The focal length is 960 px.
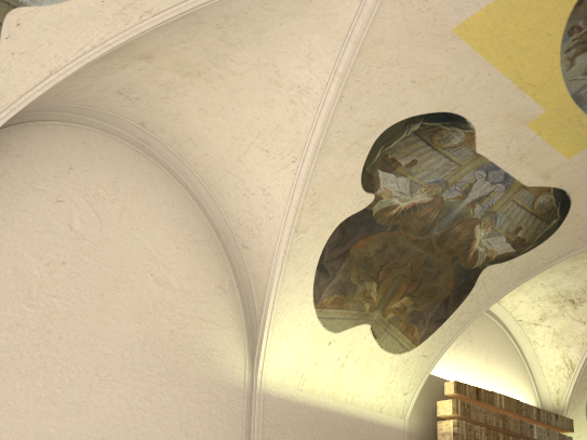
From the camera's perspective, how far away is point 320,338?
12.2m

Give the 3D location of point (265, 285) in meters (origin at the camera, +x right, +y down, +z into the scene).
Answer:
(-0.34, 0.79, 11.47)

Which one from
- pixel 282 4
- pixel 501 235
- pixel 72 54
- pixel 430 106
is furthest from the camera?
pixel 501 235

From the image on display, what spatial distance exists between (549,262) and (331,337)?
3.89 meters

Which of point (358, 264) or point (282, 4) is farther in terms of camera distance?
point (358, 264)

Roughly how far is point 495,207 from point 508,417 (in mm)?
3999

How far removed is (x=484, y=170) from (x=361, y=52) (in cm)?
294

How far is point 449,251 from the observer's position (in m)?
12.9

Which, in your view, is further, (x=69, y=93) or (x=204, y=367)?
(x=204, y=367)

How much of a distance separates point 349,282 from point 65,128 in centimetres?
404

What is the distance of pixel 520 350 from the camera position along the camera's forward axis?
55.8 feet

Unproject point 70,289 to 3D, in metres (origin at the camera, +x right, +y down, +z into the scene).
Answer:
(-2.26, 0.71, 9.80)

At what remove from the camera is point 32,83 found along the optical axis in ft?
28.2

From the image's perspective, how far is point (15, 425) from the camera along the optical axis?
8.95 metres

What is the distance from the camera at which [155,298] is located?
10.6m

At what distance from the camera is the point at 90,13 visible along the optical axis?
8.45 m

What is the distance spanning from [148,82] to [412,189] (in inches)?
139

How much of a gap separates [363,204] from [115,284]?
124 inches

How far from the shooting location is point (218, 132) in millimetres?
10822

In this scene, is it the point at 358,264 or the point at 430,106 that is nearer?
the point at 430,106

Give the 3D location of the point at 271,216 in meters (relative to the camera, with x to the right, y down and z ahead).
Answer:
(-0.25, -0.04, 11.22)

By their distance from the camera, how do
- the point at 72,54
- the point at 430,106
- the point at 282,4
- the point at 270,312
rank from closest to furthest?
the point at 72,54
the point at 282,4
the point at 430,106
the point at 270,312

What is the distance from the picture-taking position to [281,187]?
1099 cm
